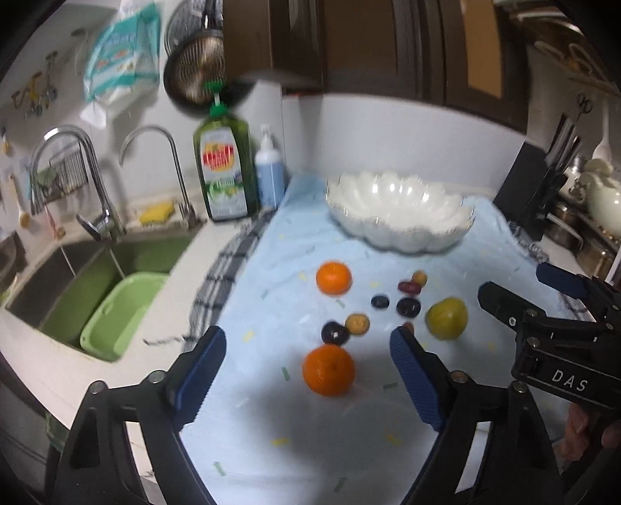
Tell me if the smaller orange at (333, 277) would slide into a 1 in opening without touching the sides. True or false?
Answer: false
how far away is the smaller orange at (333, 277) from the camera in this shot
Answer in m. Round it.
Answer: 0.29
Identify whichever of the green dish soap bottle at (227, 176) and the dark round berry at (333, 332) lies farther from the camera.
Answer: green dish soap bottle
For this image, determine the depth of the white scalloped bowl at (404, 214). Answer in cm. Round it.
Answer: 47
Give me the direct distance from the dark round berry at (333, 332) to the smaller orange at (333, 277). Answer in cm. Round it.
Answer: 8
